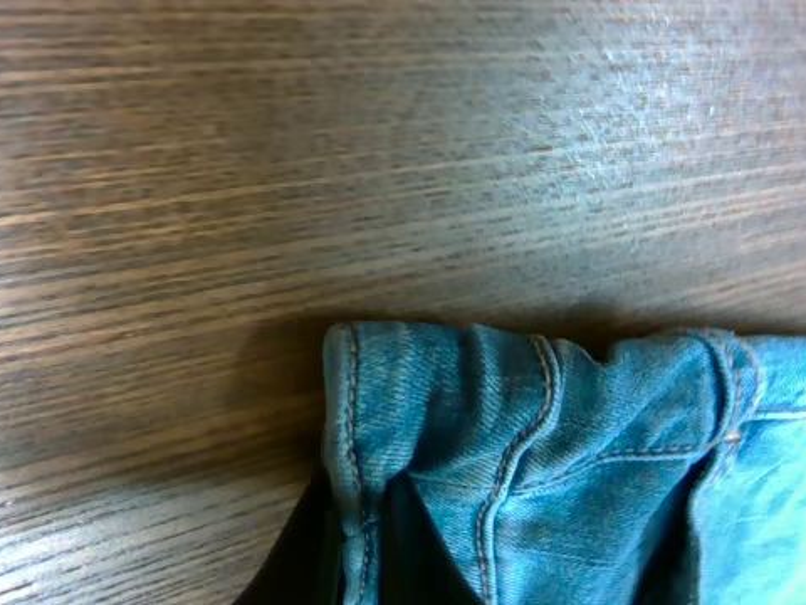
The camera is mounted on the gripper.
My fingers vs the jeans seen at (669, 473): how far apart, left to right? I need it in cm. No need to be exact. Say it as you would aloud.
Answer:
right: seven centimetres
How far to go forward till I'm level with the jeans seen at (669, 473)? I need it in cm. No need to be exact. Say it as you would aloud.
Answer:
two centimetres
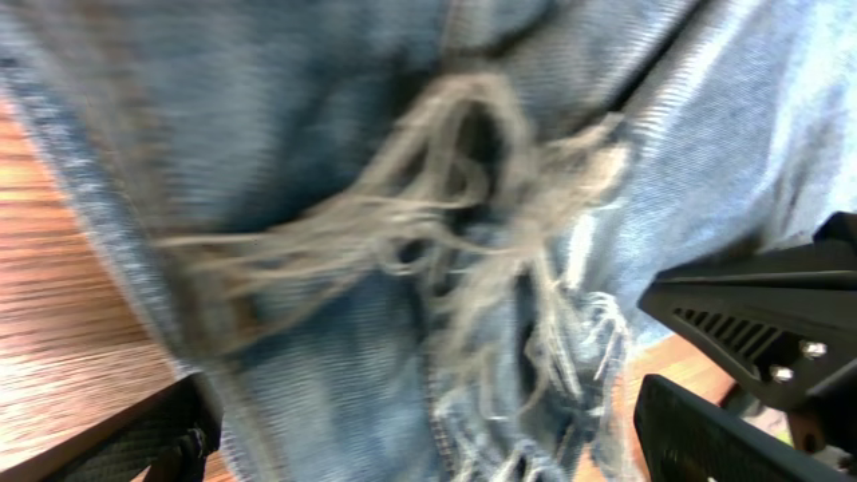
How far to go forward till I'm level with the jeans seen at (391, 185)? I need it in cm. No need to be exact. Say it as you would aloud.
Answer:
three centimetres
